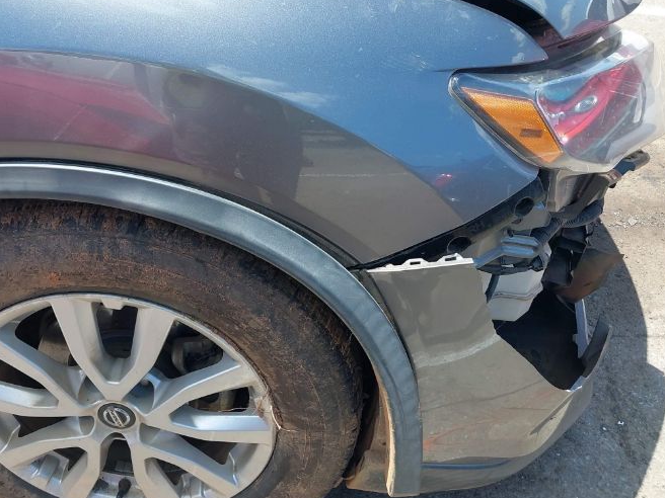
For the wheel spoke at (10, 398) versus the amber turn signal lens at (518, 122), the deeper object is the wheel spoke.
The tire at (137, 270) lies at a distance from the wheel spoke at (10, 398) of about one foot.
